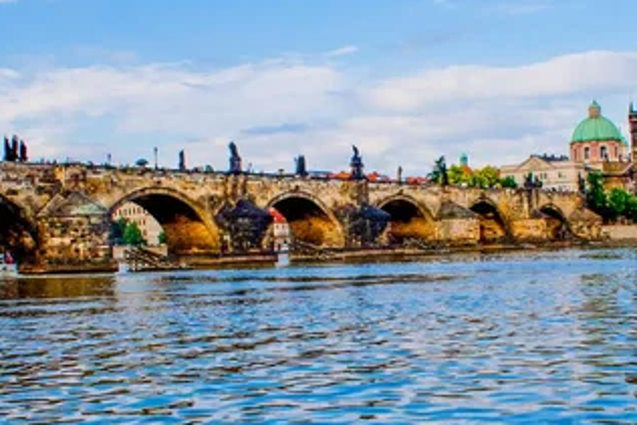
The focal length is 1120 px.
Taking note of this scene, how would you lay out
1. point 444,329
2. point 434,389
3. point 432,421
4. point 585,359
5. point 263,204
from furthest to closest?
point 263,204 > point 444,329 > point 585,359 > point 434,389 > point 432,421

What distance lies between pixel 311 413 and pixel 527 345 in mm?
6214

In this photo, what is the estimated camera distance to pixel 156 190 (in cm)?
6707

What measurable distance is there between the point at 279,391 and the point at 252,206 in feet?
196

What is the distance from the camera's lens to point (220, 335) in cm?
1934

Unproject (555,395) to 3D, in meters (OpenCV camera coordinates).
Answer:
(2.35, 1.82, 10.96)

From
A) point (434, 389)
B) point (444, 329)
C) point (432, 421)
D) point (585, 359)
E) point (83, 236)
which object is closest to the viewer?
point (432, 421)

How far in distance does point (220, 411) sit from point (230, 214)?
5963 cm

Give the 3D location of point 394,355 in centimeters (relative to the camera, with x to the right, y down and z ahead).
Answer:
(102, 194, 1511)

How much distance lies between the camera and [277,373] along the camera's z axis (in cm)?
1368

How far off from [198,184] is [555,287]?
40.5 metres

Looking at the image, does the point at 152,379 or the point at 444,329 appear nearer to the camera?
the point at 152,379

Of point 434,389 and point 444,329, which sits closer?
point 434,389

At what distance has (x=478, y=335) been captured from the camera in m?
17.7

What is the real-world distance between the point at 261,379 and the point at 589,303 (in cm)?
1309

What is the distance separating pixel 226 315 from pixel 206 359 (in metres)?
8.77

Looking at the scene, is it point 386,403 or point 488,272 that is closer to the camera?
point 386,403

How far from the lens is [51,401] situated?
1197cm

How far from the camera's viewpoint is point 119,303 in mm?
30207

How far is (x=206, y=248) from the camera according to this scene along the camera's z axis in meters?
72.6

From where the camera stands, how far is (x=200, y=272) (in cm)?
5681

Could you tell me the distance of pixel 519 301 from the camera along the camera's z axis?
85.5 ft

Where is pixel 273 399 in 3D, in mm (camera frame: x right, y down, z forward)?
(-463, 1918, 11446)
